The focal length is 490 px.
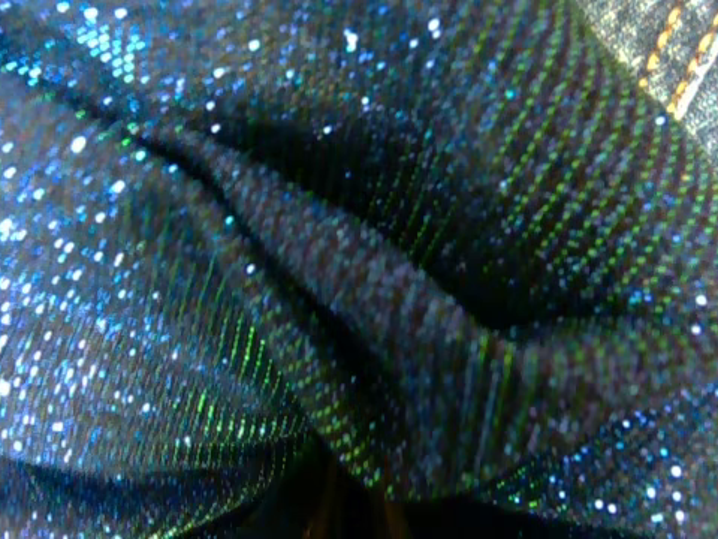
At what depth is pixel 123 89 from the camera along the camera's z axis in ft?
0.24

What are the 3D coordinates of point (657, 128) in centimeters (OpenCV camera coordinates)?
(4.3, -2.0, 7.0)

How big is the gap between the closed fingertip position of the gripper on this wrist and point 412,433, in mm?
29

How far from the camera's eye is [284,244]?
0.07m

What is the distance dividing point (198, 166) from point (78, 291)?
2.9 cm

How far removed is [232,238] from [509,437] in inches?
1.98

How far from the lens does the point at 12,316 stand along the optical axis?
8.2 centimetres

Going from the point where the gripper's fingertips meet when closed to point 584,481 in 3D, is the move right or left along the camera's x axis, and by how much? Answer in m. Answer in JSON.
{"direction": "right", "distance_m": 0.033}

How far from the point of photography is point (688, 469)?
0.230 feet

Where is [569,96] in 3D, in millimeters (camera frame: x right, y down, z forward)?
(30, -25, 69)

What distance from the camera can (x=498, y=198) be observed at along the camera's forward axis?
7.3 centimetres

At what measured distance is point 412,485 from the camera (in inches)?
2.55

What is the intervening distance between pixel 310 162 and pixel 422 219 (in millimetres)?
20

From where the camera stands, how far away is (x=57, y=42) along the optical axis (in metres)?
0.07

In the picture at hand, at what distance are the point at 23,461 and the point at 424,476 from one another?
0.256 feet

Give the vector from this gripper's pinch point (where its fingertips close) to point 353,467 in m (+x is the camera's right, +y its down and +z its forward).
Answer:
(0.000, -0.005, -0.022)

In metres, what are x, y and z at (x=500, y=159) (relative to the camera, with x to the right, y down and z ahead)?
(0.021, -0.016, 0.071)

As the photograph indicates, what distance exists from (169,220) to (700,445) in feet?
0.28

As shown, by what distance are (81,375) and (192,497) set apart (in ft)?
0.10

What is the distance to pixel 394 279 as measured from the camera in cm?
7.1

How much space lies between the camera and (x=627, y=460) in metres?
0.07
